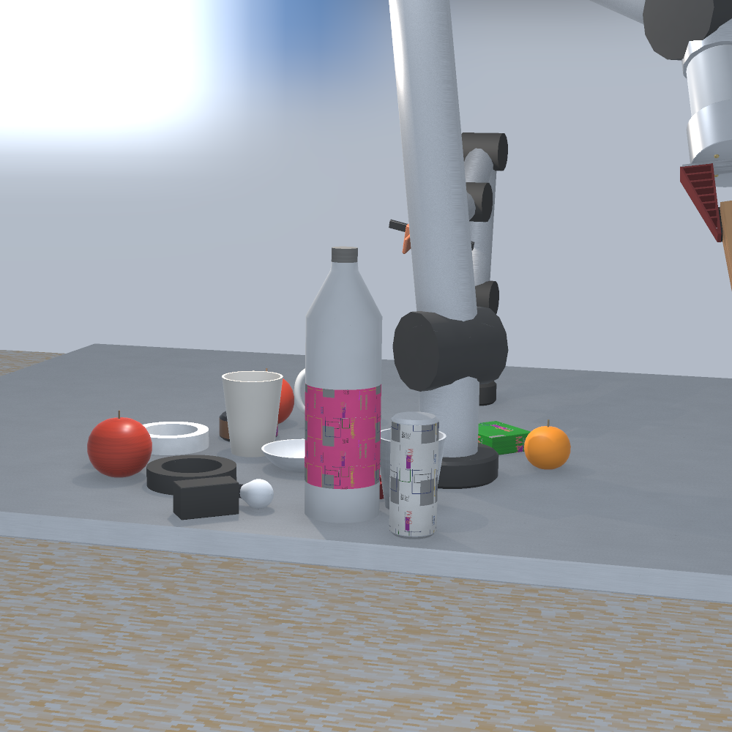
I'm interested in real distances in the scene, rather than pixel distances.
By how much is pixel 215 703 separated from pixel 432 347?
1.313 m

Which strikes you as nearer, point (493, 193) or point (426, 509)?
point (426, 509)

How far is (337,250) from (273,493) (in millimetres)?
299

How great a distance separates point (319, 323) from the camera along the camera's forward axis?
5.004 ft

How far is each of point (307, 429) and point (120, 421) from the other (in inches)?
11.50

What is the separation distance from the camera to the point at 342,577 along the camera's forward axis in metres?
3.489

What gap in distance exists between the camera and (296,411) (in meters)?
2.158

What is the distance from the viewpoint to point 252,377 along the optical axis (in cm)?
190.7

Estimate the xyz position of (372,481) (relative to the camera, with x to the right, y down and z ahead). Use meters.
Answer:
(0.008, 0.133, 1.566)

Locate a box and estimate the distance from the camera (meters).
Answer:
(206, 498), 1.566 meters

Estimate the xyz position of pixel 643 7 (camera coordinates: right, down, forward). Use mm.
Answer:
(301, -388, 1474)

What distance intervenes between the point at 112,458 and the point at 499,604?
70.37 inches

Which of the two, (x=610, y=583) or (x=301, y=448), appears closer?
(x=610, y=583)

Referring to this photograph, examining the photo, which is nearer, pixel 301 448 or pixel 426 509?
pixel 426 509

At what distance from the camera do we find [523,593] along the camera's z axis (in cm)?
339.2

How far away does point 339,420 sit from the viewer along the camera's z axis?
153.5 cm

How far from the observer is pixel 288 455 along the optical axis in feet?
6.013

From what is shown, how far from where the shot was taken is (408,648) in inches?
119.08
